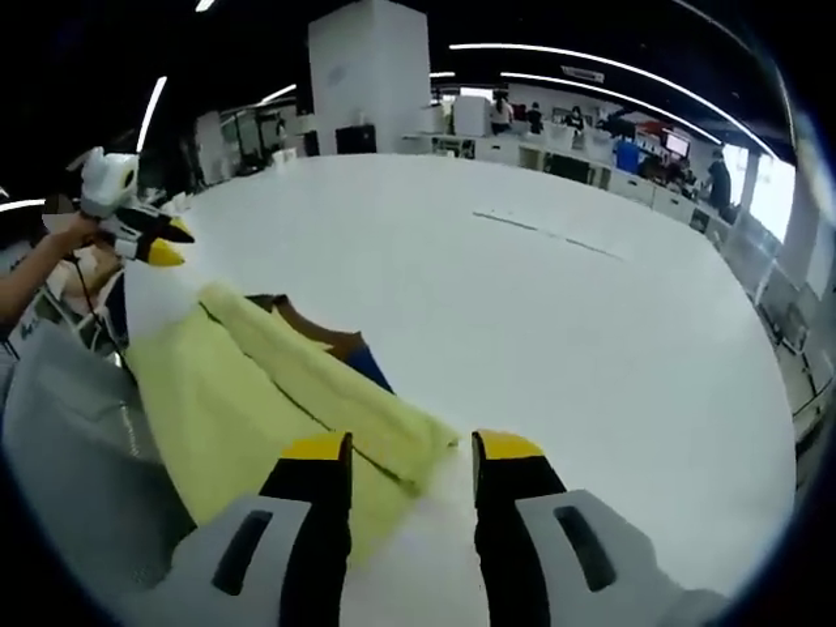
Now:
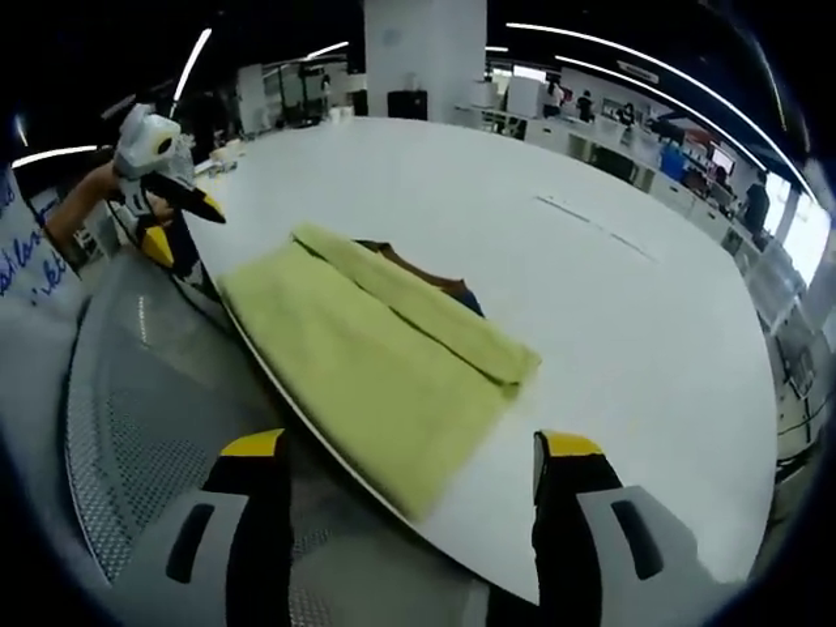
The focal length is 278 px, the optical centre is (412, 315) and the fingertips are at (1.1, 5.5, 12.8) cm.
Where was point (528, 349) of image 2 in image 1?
[437, 424]
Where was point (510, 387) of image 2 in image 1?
[409, 484]
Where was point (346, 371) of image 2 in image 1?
[219, 461]
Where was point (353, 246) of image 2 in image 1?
[243, 304]
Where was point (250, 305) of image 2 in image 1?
[146, 381]
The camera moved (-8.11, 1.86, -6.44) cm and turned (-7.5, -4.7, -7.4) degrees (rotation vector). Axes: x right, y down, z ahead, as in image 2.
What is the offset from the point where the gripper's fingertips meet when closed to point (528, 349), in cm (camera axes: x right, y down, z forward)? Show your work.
In image 1: (437, 424)
Lens distortion: too large to triangulate
Depth: about 23.3 cm
Right of the camera: about 10.4 cm
Down from the camera: about 3.1 cm
Offset = (right, down, depth) - fingertips = (10.4, 3.1, 23.3) - (1.1, 5.5, 12.8) = (9.3, -2.4, 10.5) cm
Is that point where the fingertips would close? no
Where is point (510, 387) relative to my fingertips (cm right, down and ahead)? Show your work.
In image 1: (409, 484)
Lens distortion: too large to triangulate
Depth: about 22.1 cm
Right of the camera: about 8.3 cm
Down from the camera: about 6.2 cm
Offset = (right, down, depth) - fingertips = (8.3, 6.2, 22.1) - (1.1, 5.5, 12.8) = (7.2, 0.7, 9.3) cm
Is that point where the fingertips would close? no
